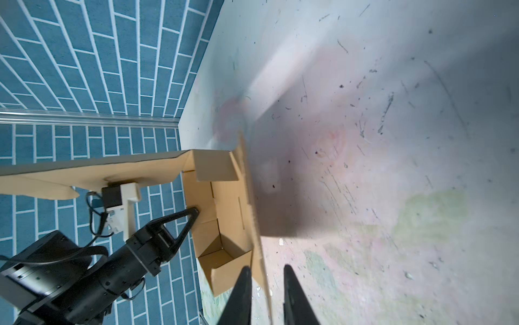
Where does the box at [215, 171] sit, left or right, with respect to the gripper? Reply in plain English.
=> To bring the tool in line with the box, nudge it left.
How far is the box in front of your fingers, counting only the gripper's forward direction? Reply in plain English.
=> The remaining forward travel before the fingers are even with the box is 13.0 cm.
